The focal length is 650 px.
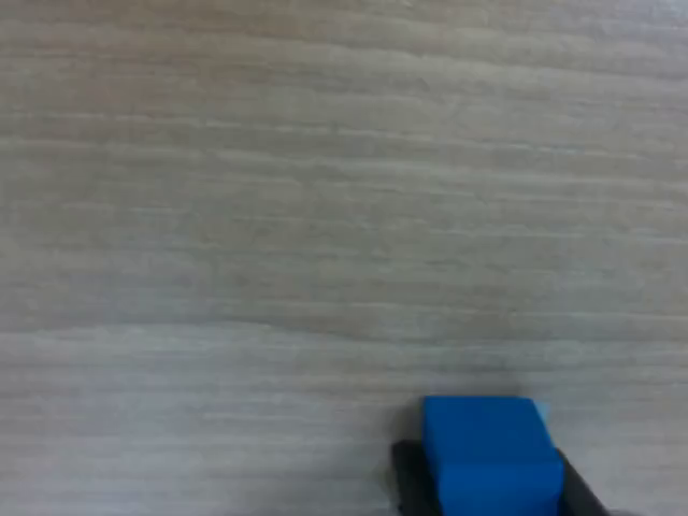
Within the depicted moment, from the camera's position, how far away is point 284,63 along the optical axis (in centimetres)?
12.7

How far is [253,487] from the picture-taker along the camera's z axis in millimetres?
161

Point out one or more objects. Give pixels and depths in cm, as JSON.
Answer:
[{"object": "cube", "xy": [490, 458], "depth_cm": 13.2}]

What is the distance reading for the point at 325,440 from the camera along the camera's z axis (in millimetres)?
158

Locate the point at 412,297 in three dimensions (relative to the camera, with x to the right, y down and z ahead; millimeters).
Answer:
(16, 8, 147)

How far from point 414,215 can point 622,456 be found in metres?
0.086

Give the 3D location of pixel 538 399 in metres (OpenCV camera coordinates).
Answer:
(0.047, 0.034, 0.159)

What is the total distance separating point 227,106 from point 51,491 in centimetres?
10.0

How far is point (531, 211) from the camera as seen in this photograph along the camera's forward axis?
0.142 meters

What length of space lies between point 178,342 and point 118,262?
0.022m

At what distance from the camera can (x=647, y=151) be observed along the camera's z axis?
5.51 inches

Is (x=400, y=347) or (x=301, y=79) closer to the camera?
(x=301, y=79)

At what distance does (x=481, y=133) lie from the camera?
0.135 meters

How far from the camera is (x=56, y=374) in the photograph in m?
0.145

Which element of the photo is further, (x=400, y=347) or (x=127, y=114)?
(x=400, y=347)

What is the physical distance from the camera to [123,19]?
12.1 centimetres

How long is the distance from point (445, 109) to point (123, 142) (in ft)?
0.210
